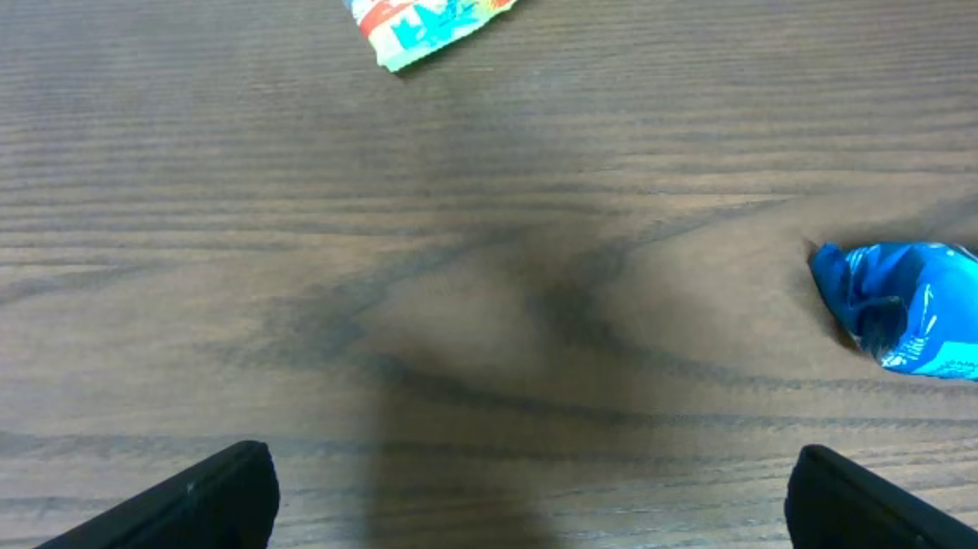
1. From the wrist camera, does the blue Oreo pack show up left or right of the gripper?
Right!
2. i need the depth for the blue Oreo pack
Looks like 0.165 m.
